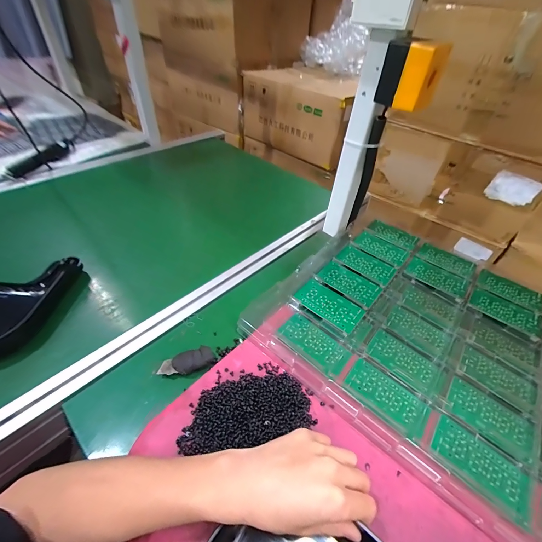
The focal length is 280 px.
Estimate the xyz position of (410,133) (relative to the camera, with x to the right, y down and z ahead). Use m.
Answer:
(0.445, -0.438, 0.886)

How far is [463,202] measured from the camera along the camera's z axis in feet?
2.94

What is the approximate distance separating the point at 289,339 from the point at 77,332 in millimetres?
340

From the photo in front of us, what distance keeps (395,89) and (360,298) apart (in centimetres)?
32.1

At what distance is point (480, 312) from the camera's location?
48.1cm

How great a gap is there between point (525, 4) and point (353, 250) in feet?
2.23

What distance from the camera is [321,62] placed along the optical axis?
139.2 centimetres

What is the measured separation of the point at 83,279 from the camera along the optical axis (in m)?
0.52

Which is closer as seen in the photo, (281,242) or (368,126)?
(368,126)

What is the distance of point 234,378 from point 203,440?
0.08 m

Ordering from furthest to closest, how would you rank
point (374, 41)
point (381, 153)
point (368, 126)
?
point (381, 153) > point (368, 126) > point (374, 41)

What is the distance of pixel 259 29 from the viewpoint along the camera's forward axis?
115.9 centimetres

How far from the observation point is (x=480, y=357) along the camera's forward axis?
1.394 feet

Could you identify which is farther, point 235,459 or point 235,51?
point 235,51

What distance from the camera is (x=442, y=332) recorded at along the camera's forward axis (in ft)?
1.49

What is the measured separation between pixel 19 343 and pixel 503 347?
0.77 meters

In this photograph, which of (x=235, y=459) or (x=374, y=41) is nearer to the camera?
(x=235, y=459)

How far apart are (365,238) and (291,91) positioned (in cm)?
78.9

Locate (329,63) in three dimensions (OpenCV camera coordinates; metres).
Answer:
(0.280, -0.989, 1.320)

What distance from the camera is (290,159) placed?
48.87 inches

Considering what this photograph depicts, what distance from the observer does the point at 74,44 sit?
158.1 centimetres

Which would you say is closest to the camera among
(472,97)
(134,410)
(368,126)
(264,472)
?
(264,472)

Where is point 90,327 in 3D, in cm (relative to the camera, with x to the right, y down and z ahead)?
(-30.2, 9.5, 46.3)
